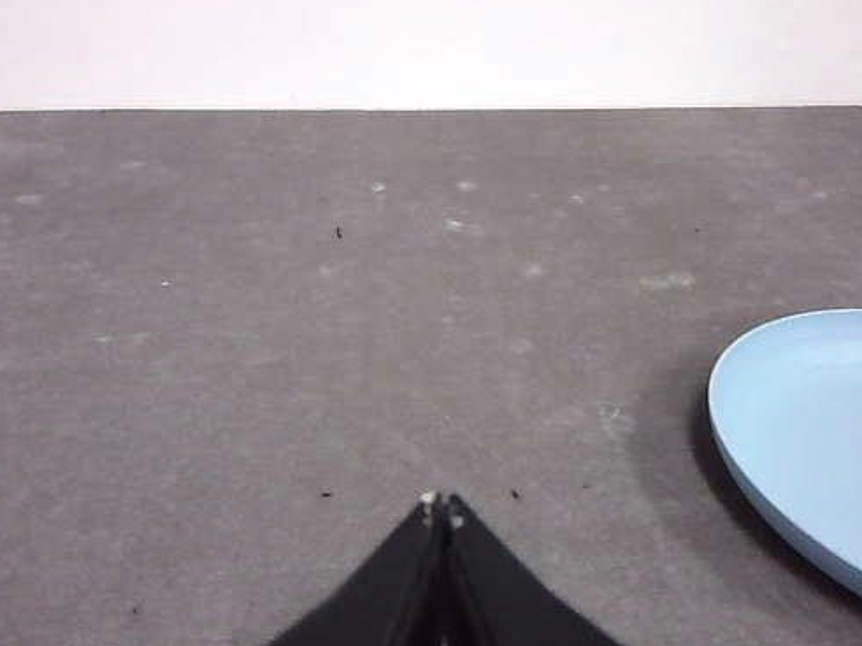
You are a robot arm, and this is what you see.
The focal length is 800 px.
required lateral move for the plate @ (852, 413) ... right
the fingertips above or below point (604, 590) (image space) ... above
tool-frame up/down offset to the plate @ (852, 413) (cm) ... down by 7
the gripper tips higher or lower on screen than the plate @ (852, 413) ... lower
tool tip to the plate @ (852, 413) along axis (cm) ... 21
